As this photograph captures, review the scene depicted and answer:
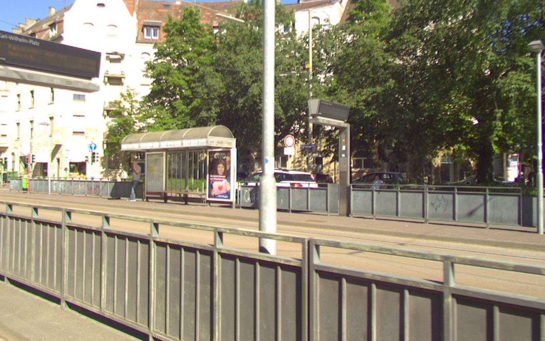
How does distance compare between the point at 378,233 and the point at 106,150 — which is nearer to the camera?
the point at 378,233

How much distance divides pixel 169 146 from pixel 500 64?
40.6 ft

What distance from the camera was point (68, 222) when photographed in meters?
13.0

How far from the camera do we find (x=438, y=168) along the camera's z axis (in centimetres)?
4312

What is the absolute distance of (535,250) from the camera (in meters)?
8.71

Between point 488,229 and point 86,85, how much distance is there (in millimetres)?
9389

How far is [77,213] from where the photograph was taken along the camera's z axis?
15.9m

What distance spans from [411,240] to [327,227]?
6.99 feet

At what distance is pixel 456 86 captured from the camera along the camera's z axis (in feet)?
64.6

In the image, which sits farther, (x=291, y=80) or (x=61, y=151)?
(x=61, y=151)

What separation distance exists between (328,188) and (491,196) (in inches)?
251

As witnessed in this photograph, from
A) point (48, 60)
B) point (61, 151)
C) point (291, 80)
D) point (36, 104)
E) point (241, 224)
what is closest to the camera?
point (48, 60)

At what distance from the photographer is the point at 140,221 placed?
44.2ft

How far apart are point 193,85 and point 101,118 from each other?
1921 centimetres

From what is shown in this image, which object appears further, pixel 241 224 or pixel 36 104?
pixel 36 104

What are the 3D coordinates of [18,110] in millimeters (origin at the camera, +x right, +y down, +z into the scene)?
(-31250, -7144, 52573)

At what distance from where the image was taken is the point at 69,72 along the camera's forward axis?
650cm

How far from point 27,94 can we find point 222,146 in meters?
44.7

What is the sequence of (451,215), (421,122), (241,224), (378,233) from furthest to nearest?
(421,122), (241,224), (451,215), (378,233)

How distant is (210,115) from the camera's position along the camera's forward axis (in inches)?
1105

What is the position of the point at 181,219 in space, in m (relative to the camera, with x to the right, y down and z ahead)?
(-2.93, 1.51, 14.21)

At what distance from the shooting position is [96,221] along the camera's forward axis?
13258 mm

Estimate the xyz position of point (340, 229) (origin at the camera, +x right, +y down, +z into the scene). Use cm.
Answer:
(165, 139, 1115)
